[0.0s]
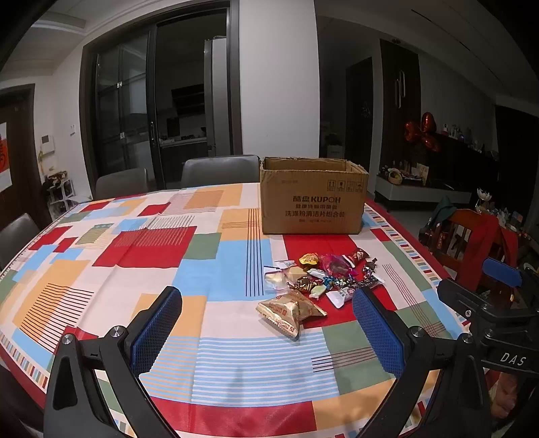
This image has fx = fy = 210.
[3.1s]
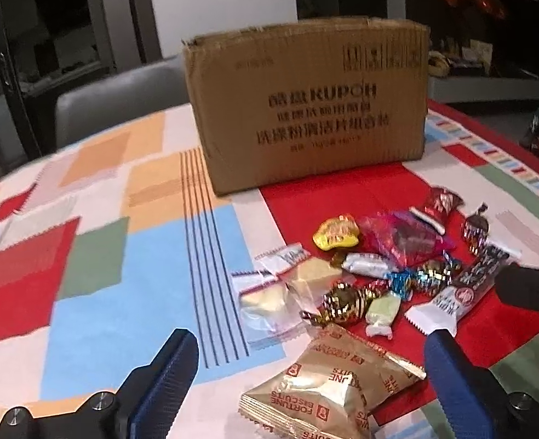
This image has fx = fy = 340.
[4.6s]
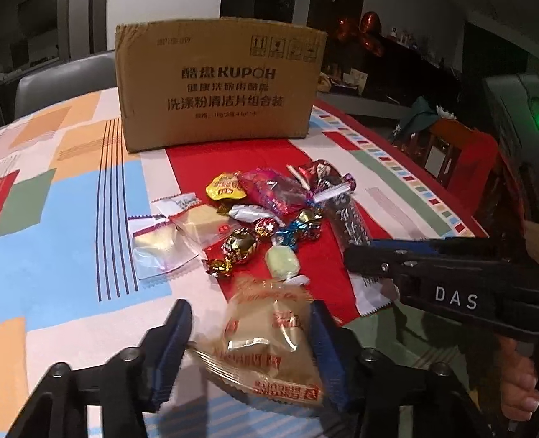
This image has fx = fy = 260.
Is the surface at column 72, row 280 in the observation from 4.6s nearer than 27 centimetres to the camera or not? Yes.
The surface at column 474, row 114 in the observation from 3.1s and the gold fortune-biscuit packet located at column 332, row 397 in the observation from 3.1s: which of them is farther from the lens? The surface at column 474, row 114 in the observation from 3.1s.
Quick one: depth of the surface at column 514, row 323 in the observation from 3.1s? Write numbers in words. Seventeen centimetres.
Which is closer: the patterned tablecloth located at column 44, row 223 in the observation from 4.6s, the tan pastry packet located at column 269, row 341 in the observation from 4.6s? The tan pastry packet.
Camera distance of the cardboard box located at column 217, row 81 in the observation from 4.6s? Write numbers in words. Twenty-four centimetres.
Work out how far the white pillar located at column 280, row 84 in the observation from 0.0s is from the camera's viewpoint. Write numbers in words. One hundred twenty-six centimetres.
